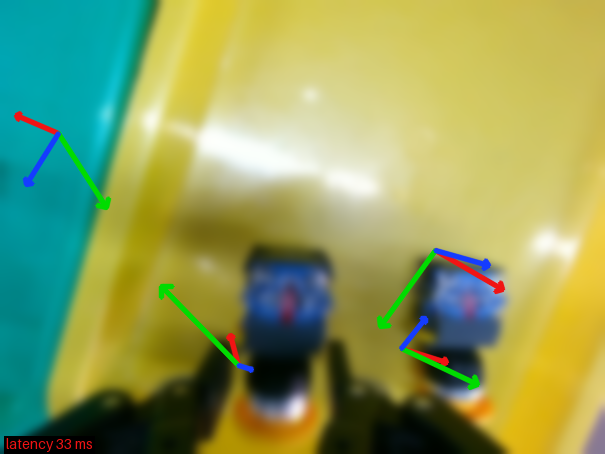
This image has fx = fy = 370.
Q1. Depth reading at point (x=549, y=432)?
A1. 20 centimetres

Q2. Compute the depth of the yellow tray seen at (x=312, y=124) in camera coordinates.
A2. 19 centimetres

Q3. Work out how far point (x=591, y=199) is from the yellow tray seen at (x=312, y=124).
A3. 16 centimetres

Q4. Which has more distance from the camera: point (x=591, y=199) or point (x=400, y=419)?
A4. point (x=591, y=199)

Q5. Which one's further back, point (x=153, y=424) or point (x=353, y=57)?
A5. point (x=353, y=57)

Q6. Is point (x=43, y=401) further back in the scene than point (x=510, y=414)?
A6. no

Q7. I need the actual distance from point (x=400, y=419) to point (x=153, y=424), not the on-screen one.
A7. 7 centimetres

